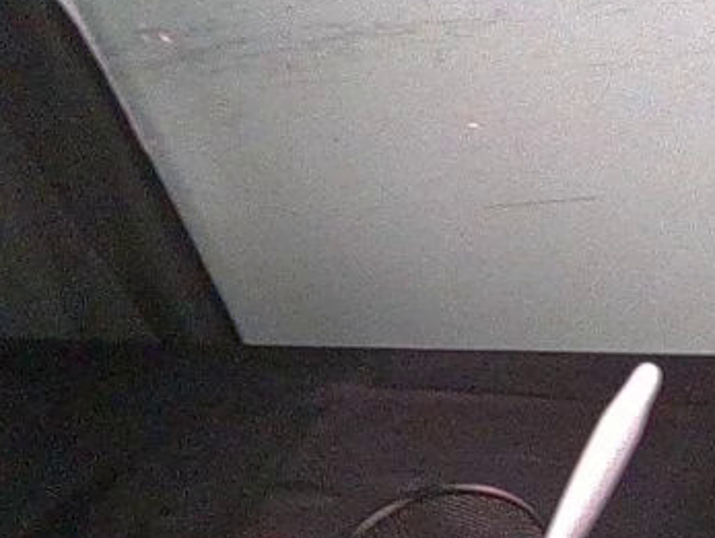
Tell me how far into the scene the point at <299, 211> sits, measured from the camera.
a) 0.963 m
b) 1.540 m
a)
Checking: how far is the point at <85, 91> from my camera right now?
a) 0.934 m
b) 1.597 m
a)
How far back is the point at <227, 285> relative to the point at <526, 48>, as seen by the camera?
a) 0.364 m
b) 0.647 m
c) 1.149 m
a)
